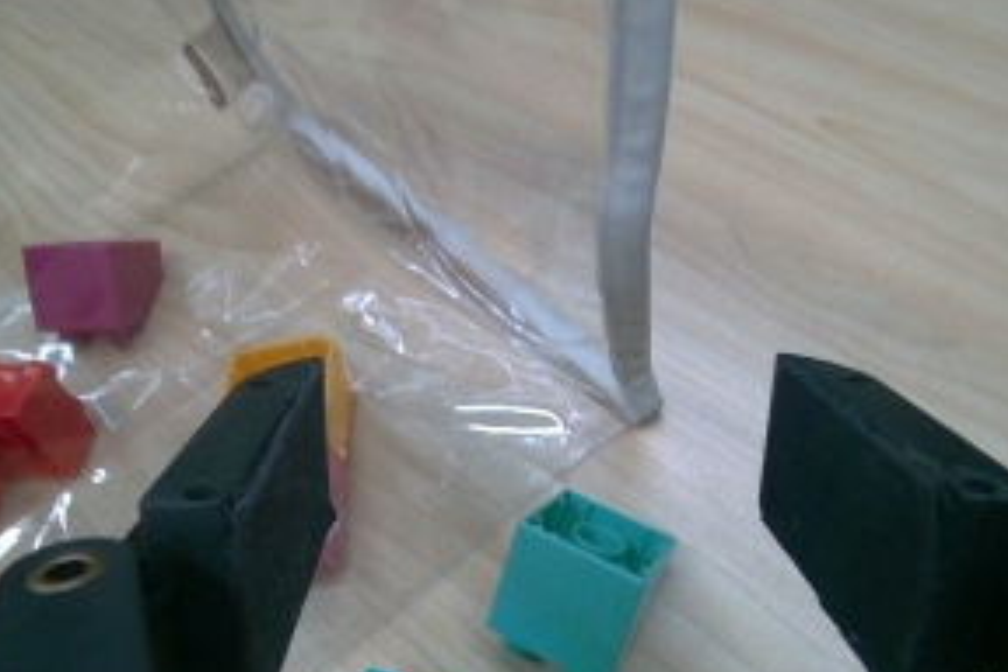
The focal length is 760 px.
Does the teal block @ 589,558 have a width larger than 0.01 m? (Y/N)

Y.

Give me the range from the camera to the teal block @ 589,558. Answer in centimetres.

16.6 cm.

